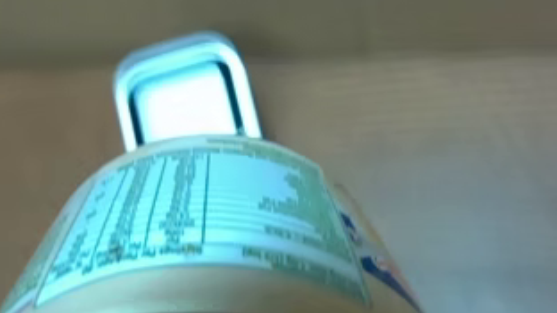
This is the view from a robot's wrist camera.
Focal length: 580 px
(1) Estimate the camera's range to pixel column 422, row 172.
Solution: 0.410 metres
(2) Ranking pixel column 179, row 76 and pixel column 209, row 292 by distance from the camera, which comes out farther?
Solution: pixel column 179, row 76
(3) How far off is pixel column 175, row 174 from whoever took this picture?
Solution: 0.093 metres
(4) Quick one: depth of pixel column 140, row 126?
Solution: 0.376 metres
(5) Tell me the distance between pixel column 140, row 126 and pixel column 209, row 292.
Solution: 0.324 metres
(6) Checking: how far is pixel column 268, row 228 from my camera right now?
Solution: 0.080 metres
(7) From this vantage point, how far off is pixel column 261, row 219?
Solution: 0.082 metres
